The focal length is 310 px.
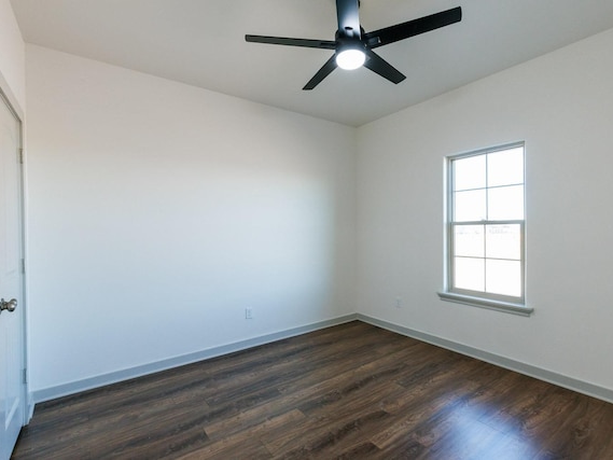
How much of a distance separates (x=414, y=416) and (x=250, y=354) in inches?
70.4

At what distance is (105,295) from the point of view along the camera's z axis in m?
2.79

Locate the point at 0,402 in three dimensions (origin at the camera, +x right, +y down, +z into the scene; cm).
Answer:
(-164, 92, 174)

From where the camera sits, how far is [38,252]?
2.54 metres

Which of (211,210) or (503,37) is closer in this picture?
(503,37)

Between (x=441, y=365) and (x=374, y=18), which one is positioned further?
(x=441, y=365)

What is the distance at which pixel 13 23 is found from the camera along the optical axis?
2170mm

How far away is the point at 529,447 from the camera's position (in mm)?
1819

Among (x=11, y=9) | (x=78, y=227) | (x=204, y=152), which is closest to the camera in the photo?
(x=11, y=9)

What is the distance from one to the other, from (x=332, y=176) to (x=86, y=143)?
2.72m

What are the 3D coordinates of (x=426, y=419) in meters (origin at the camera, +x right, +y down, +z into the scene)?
(0.84, 1.33, 2.13)

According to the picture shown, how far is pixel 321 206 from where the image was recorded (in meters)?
4.16

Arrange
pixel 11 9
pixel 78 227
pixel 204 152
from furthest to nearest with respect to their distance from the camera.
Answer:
pixel 204 152 → pixel 78 227 → pixel 11 9

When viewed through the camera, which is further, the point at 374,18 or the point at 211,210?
the point at 211,210

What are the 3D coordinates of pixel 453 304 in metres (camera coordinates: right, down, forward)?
(1.61, 0.81, 3.30)

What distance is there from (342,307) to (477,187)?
7.66ft

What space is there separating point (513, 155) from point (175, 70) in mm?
3299

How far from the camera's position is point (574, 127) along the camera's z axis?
7.93 ft

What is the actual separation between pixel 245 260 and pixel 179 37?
2154mm

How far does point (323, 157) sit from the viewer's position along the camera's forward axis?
419cm

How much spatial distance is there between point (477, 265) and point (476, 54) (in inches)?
79.2

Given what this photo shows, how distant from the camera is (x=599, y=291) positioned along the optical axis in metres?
2.30

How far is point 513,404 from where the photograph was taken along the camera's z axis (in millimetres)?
2255
